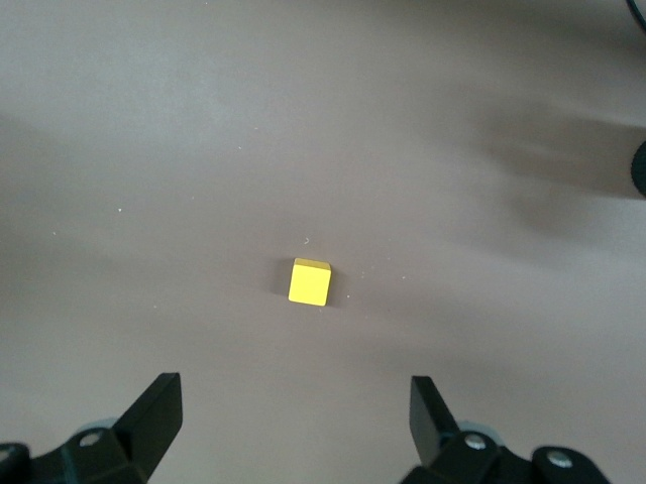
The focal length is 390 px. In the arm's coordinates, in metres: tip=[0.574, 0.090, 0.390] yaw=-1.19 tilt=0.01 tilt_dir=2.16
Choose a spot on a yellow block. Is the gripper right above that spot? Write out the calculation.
Yellow block: pixel (310, 274)
Where the gripper would land: (319, 252)
Gap right in the picture ~ -0.011 m
Gap up in the picture ~ -0.022 m
Picture right, in the arm's axes = (cos(yaw), sin(yaw)) = (cos(-1.19), sin(-1.19)) = (0.372, -0.928)
Picture up, in the arm's axes = (-sin(yaw), cos(yaw)) = (0.928, 0.372)
Move = gap right * picture right + gap up * picture up = -0.011 * (0.372, -0.928) + (-0.022) * (0.928, 0.372) = (-0.025, 0.002) m
Goal = tip + move = (0.574, 0.090) + (-0.025, 0.002) = (0.549, 0.092) m
Distance to move = sqrt((-0.025)**2 + 0.002**2) = 0.025 m
Lined up (within 0.02 m)? 0.025 >= 0.02, so no
